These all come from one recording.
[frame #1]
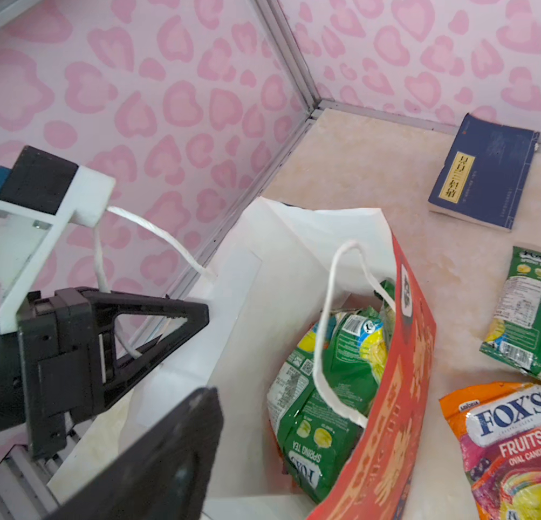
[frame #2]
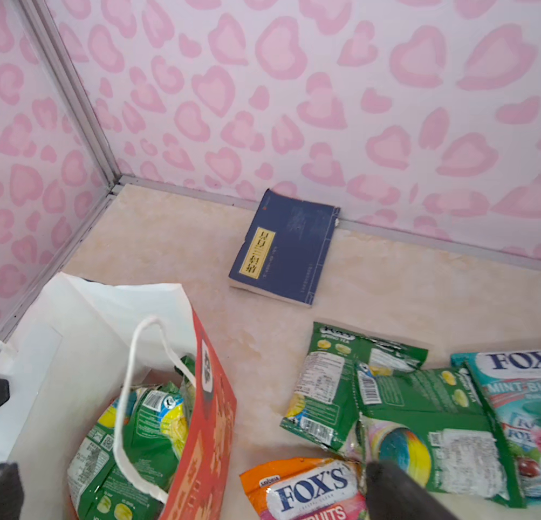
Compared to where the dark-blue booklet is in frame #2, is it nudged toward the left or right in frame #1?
right
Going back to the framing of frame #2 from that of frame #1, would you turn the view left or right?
right
